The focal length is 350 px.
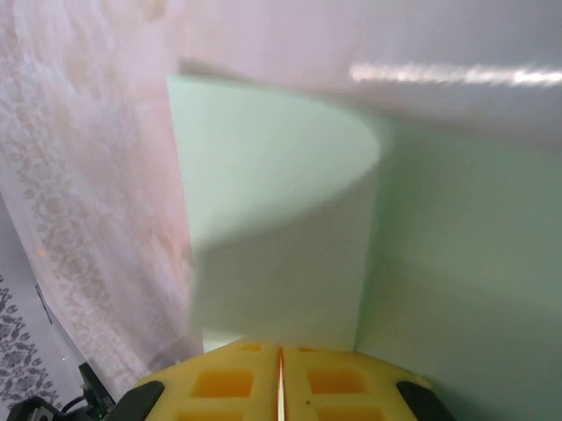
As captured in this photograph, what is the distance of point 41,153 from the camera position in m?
0.213

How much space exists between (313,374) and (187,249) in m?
0.064

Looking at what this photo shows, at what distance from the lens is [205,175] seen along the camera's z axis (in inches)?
3.67

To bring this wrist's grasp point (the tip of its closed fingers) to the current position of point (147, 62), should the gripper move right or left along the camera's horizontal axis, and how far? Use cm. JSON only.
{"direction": "left", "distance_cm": 3.7}

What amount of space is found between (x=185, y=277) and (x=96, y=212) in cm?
8.1

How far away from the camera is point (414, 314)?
6.2 centimetres

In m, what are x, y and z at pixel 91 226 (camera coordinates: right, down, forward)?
(-0.105, 0.007, 0.190)

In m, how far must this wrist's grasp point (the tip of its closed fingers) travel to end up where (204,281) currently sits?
0.037

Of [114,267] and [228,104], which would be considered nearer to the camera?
[228,104]

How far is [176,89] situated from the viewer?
87 millimetres

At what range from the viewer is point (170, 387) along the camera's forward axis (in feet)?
0.202

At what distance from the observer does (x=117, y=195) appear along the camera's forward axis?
144mm

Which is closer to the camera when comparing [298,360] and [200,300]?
[298,360]

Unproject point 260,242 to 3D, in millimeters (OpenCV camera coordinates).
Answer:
(-5, 7, 88)

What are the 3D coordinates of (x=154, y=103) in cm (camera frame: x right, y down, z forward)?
(-3.7, -3.2, 9.9)

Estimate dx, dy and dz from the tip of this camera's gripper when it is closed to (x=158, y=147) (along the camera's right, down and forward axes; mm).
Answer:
(-38, -56, 13)

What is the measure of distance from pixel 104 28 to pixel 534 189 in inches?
4.64

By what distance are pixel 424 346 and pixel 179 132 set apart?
0.254ft

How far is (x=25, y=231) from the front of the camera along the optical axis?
0.395 metres

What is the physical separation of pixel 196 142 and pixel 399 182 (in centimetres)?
5.6

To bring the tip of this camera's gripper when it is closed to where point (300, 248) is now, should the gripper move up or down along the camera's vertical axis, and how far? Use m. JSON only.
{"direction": "up", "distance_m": 0.028}

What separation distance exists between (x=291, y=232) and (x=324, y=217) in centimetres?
1.2

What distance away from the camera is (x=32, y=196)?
28.6 cm

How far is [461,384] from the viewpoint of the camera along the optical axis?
0.060 m

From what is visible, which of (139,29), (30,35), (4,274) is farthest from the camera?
(4,274)

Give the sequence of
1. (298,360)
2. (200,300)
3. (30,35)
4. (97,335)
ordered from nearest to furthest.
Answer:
(298,360) → (200,300) → (30,35) → (97,335)
